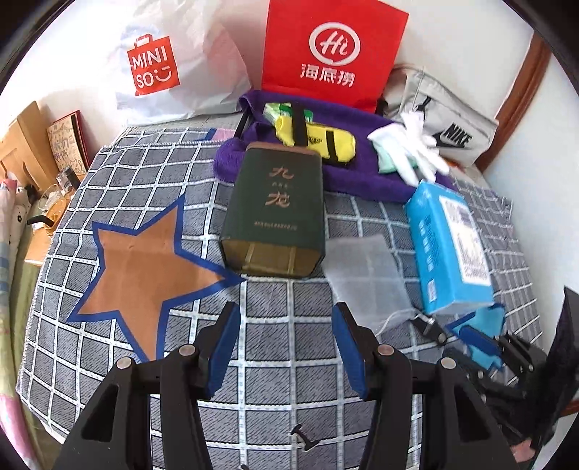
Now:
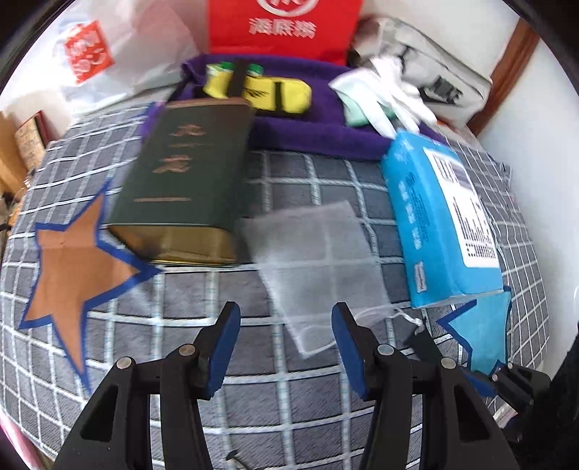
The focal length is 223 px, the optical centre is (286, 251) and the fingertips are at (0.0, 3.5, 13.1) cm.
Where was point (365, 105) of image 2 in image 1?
[395, 158]
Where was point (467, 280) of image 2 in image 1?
[464, 293]
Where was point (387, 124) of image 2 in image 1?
[412, 175]
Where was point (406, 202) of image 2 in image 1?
[423, 236]
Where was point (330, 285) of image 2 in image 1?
[371, 295]
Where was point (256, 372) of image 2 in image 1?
[321, 357]
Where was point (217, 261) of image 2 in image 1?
[293, 275]
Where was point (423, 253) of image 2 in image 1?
[434, 274]
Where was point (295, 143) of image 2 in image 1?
[343, 187]
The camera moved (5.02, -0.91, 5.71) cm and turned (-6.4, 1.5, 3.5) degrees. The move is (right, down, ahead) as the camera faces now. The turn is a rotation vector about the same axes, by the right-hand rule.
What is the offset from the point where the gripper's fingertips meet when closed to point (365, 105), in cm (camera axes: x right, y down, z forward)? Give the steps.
In image 1: (395, 158)
Lens distortion: too large to triangulate
Depth ≈ 20.6 cm
Right of the camera ≈ 9.3 cm
Down from the camera ≈ -16.9 cm
Offset = (right, down, depth) − fingertips = (9.3, -16.9, 20.6) − (0.0, 3.5, 13.1) = (9.3, -20.4, 7.5) cm
Between the fingers? no
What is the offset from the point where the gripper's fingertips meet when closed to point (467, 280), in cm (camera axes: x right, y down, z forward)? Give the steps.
In image 1: (464, 293)
Lens distortion: too large to triangulate
Depth ≈ 11.6 cm
Right of the camera ≈ 12.7 cm
Down from the camera ≈ 2.0 cm
Offset = (right, down, depth) − fingertips = (12.7, 2.0, 11.6) − (0.0, 3.5, 13.1) = (12.7, -1.5, -1.5) cm
Between the fingers? no
